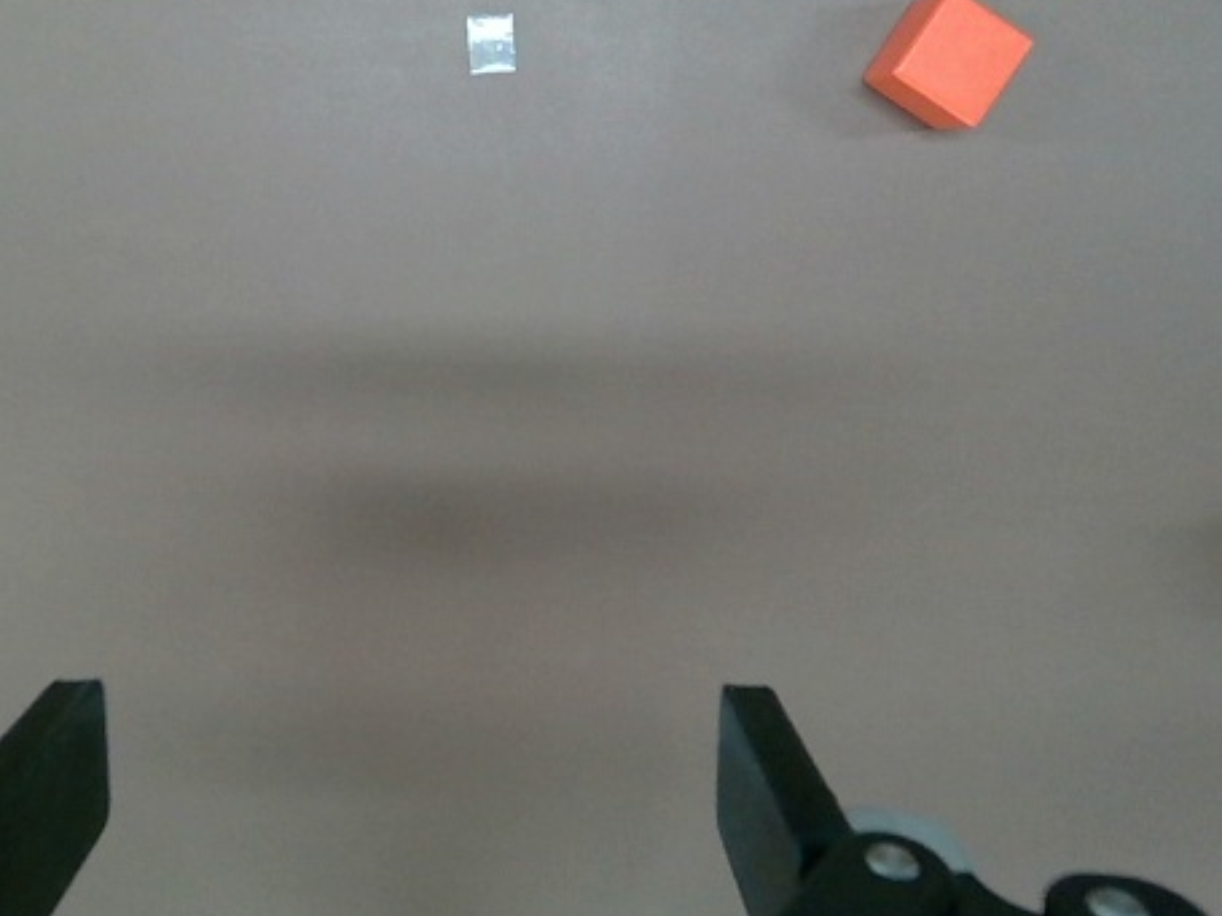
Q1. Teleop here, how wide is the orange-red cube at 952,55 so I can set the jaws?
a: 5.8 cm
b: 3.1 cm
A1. a

